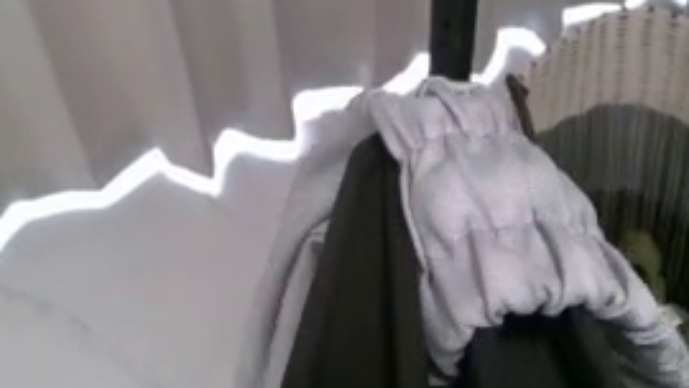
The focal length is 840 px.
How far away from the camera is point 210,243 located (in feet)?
4.68

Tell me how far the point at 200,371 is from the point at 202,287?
6.22 inches

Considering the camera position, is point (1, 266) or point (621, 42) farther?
point (1, 266)

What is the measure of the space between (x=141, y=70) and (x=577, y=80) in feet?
2.29

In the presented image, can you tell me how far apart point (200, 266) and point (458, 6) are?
0.81 meters

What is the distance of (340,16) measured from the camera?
149.5cm

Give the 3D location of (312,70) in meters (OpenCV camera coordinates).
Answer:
(-0.056, -0.232, 1.546)

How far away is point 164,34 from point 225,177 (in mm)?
312

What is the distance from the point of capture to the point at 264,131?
5.086 ft

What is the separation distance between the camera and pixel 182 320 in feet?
4.34

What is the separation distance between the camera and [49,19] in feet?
4.07

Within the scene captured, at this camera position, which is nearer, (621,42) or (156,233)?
(621,42)

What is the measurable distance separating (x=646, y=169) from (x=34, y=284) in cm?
98.8

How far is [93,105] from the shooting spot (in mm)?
1381

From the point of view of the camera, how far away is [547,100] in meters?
1.08

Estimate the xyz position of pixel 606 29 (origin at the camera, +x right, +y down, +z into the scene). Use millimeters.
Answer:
(350, -219, 1092)

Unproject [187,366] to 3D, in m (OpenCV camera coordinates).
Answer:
(-0.235, 0.261, 1.268)

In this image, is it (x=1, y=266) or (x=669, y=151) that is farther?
(x=1, y=266)

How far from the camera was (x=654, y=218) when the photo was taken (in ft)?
4.07

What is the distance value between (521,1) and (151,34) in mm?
765

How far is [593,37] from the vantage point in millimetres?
1087
